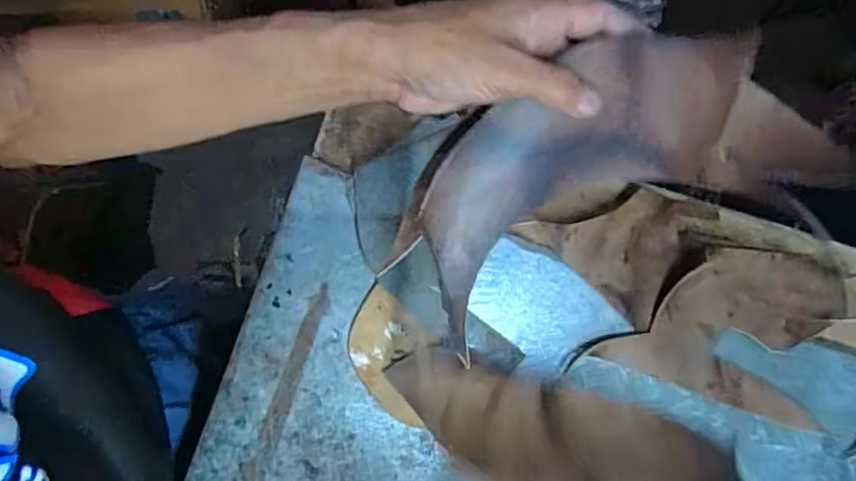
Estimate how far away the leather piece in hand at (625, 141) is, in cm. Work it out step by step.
Endpoints: (433, 260), (755, 32)
Actual size: about 21.9 cm
Size in pixels = sqrt((755 - 433)^2 + (260 - 32)^2) = 395 px
Focal length: about 590 px
Depth = focal length * actual size / size in pixels = 590 * 21.9 / 395 = 32.7 cm
